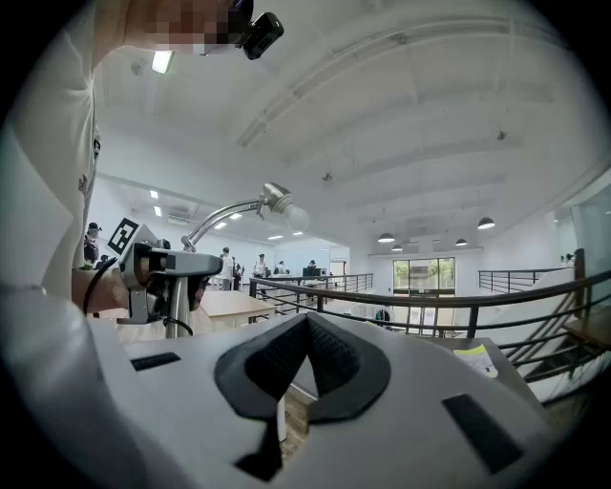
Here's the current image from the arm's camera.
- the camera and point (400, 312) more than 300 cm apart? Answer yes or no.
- Yes
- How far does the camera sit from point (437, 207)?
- 436.5 cm
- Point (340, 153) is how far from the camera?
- 297.8 cm
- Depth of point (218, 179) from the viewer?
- 230.3 cm
